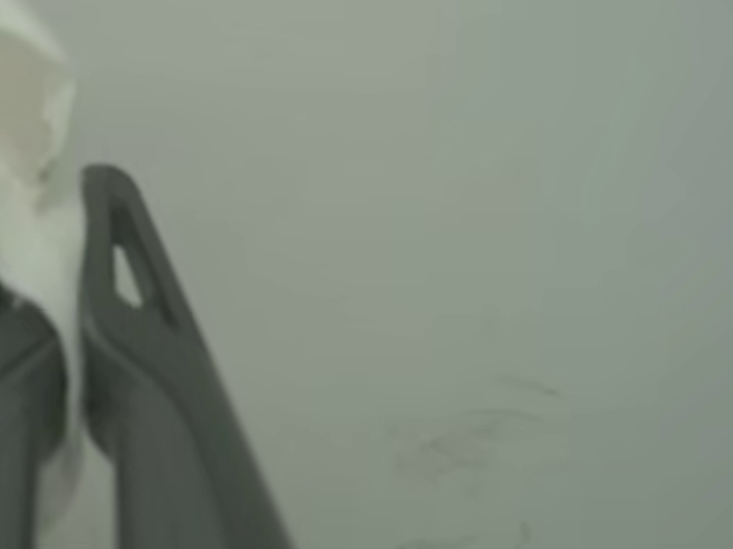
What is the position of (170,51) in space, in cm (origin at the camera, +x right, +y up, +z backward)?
(-8.7, 10.2, -40.0)

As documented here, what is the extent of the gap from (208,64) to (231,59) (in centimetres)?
1.1

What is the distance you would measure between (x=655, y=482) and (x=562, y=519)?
0.194ft

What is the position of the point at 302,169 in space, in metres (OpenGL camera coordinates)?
(-0.030, 0.052, -0.454)

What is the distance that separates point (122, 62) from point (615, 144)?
248mm

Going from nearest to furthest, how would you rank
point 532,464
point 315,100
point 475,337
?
point 315,100, point 475,337, point 532,464

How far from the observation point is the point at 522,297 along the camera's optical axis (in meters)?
0.53

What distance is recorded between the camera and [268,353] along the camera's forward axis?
1.685 ft

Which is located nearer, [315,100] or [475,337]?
[315,100]

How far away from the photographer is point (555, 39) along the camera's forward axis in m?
0.45

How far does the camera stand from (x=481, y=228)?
50.1 centimetres

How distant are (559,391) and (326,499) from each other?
0.490ft

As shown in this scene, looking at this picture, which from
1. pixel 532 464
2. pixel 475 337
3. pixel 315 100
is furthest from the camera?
pixel 532 464

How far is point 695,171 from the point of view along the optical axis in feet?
1.69

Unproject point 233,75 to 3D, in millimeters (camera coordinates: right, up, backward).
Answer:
(-59, 93, -416)

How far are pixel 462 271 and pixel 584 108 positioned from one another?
0.339ft

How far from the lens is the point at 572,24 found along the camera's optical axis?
0.45 metres

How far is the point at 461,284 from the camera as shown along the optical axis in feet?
1.70

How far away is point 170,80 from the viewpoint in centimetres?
40.8

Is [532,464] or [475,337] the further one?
[532,464]

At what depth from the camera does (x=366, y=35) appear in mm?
423

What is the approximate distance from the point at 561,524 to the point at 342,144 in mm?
317
